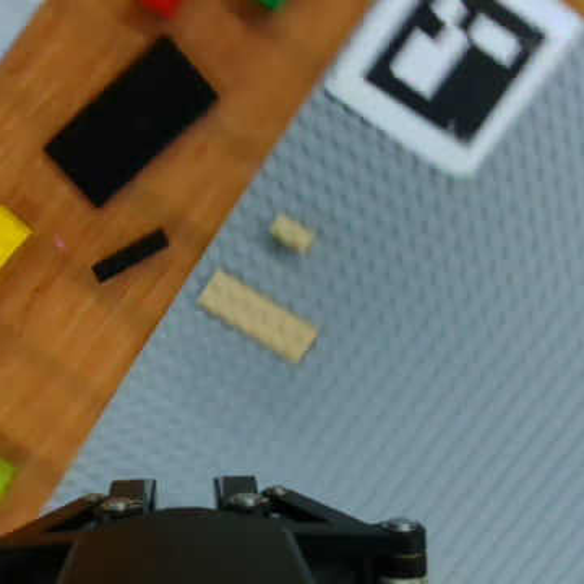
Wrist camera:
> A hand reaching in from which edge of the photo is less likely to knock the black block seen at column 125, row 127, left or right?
right
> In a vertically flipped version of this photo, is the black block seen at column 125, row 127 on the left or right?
left
